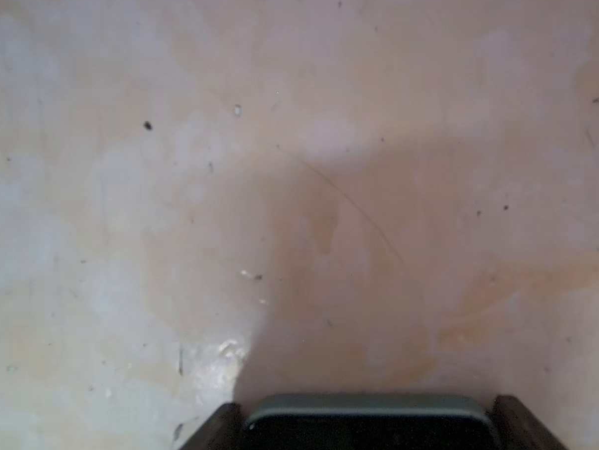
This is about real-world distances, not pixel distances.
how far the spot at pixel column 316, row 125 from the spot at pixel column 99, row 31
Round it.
6 cm.
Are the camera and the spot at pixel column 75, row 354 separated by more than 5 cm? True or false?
True.
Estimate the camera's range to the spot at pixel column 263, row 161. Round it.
9 cm.
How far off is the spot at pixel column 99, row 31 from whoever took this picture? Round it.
10 cm.
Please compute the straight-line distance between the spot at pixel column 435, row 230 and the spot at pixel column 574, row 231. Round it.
4 cm.
